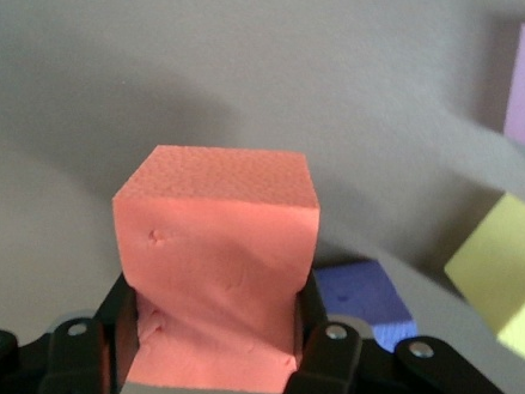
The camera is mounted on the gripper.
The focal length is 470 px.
(1) Jaw opening for the orange block? Roughly is fine.
Solution: Around 2 inches.
(2) the depth at the orange block? Roughly is fine.
Solution: Around 5 inches.
(3) Before I go further, how long is the orange block? Roughly is fine.
Solution: Around 3 inches.
